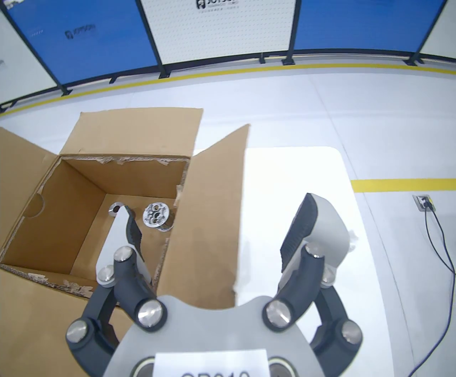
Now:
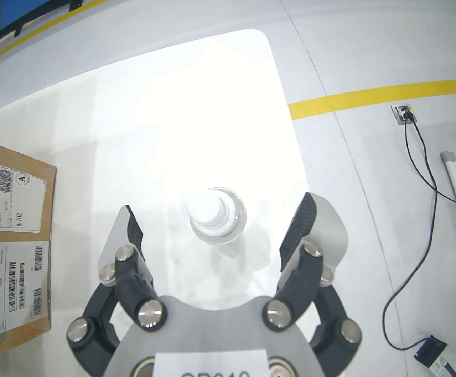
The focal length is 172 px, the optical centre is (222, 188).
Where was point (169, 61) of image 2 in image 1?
[283, 155]
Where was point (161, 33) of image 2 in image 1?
[227, 109]
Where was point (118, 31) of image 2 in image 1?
[195, 102]
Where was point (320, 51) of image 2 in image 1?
[352, 143]
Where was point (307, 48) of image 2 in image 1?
[341, 139]
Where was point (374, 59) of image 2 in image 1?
[397, 154]
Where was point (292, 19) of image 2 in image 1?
[330, 116]
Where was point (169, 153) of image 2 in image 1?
[286, 206]
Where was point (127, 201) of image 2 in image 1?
[260, 228]
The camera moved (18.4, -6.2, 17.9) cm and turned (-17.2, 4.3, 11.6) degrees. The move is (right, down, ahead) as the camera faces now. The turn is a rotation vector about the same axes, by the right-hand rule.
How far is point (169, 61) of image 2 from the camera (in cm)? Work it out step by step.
Same point in image 1: (283, 155)
Lens distortion: too large to triangulate
Estimated depth ≈ 25.6 cm
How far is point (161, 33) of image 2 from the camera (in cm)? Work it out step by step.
Same point in image 1: (227, 109)
Lens distortion: too large to triangulate
Estimated depth ≈ 118.0 cm
